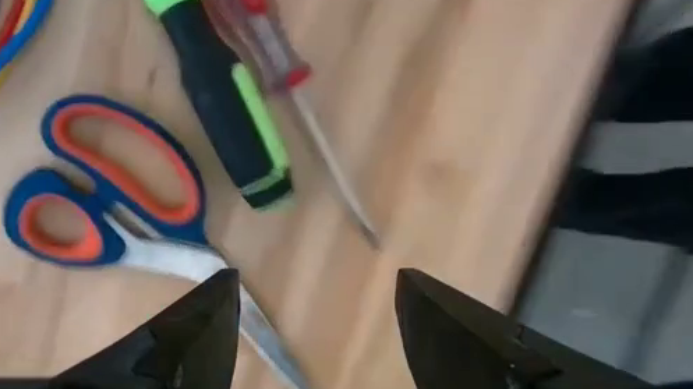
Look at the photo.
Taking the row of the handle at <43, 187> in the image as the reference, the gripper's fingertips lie below it.
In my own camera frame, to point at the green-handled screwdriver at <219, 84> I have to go up.
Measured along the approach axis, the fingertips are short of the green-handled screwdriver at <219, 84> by 3.9 inches.
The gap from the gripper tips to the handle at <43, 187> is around 5.8 inches.
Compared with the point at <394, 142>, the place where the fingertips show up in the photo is lower.
